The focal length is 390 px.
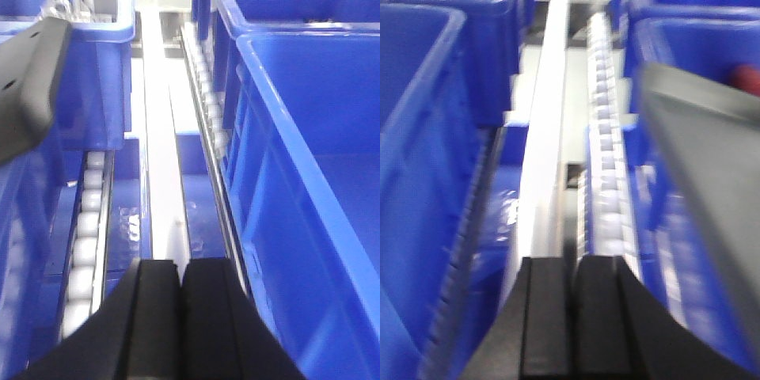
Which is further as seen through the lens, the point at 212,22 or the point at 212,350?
the point at 212,22

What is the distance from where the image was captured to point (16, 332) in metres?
0.285

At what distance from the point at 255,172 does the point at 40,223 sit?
0.202 m

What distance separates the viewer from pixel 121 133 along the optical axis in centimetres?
50.2

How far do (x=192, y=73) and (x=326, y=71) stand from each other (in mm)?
351

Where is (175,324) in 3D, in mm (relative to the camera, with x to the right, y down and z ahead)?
(-3, 29, 87)

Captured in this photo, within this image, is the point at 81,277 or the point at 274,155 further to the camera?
the point at 81,277

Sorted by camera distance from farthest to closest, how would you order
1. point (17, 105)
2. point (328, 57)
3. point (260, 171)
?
point (328, 57)
point (260, 171)
point (17, 105)

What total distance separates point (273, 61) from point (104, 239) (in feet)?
0.885

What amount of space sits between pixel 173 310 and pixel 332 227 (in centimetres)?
15.5

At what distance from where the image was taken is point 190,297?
3.78 inches

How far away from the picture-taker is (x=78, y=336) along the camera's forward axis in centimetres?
7.8

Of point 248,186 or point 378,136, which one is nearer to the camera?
point 248,186

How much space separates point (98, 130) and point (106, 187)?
2.85 inches

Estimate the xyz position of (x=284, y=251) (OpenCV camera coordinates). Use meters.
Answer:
(0.074, 0.048, 0.312)

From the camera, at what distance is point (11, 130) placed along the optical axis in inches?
9.20

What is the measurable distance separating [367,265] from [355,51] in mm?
312

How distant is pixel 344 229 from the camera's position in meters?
0.222

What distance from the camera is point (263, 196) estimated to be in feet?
1.168

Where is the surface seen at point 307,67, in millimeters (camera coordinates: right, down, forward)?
(132, -138, 443)

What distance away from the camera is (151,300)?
0.094 meters

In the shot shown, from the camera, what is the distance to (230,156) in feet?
1.573

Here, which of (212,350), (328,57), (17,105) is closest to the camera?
(212,350)
